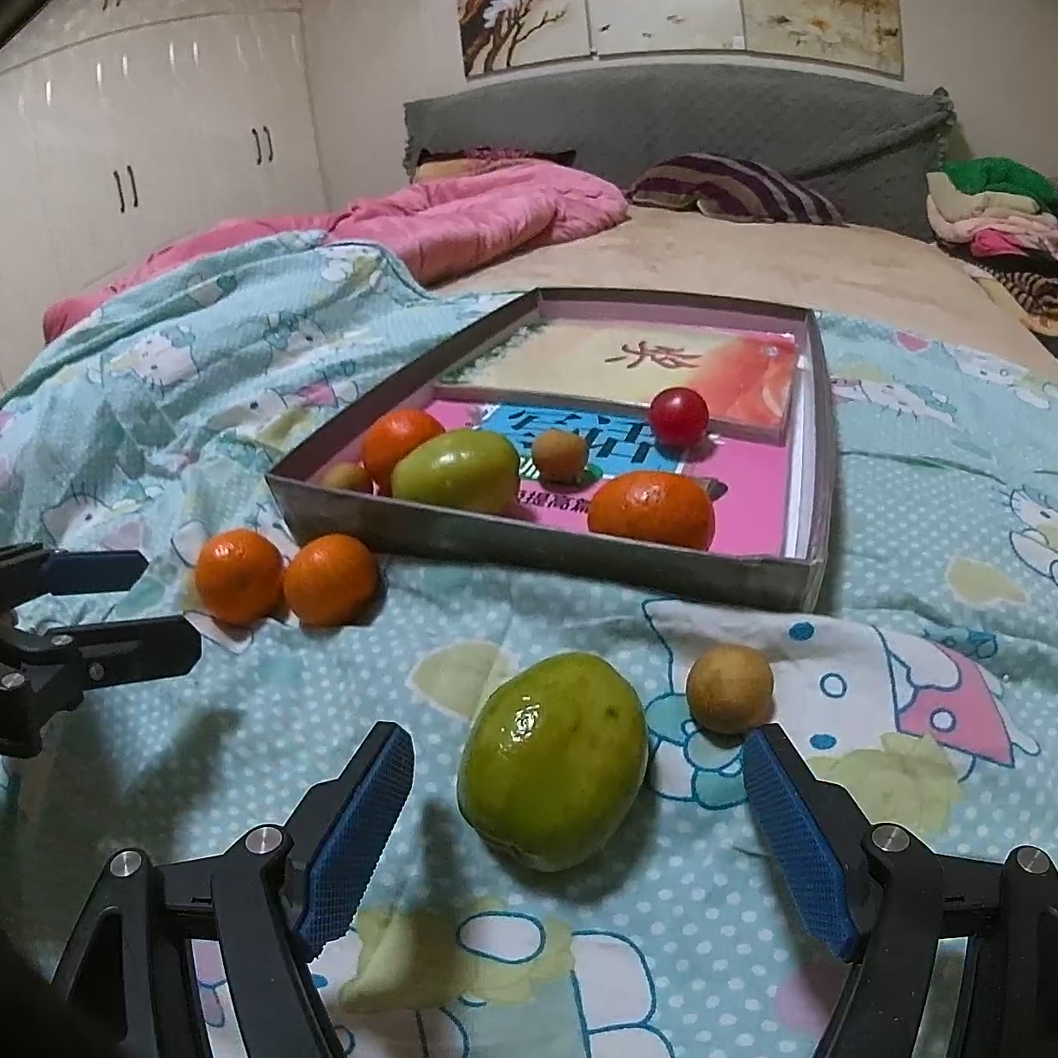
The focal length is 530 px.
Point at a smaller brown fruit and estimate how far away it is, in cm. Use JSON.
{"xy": [557, 452], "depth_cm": 21.7}
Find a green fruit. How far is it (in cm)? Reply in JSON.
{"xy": [551, 768], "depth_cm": 11.0}
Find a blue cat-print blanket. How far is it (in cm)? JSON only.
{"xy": [1025, 655], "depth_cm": 12.9}
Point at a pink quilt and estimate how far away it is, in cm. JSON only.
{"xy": [446, 227], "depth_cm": 59.5}
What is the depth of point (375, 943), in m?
0.105
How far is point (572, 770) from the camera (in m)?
0.110
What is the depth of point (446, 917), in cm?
11.1
